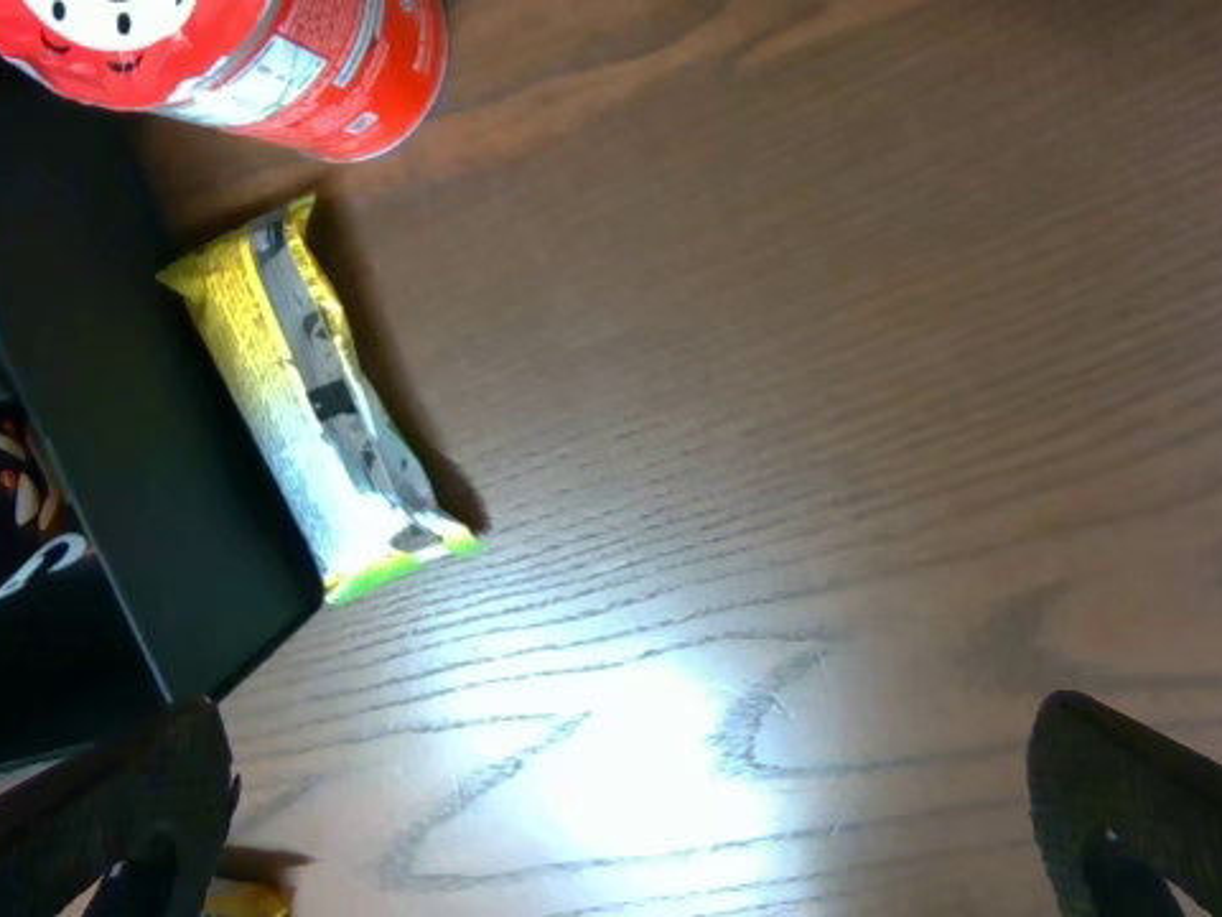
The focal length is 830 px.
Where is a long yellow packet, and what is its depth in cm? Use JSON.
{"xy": [263, 306], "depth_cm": 24.5}
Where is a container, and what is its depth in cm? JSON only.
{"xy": [309, 75], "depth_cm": 18.1}
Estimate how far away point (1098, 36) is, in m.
0.23
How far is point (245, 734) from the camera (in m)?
0.31
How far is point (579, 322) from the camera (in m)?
0.26
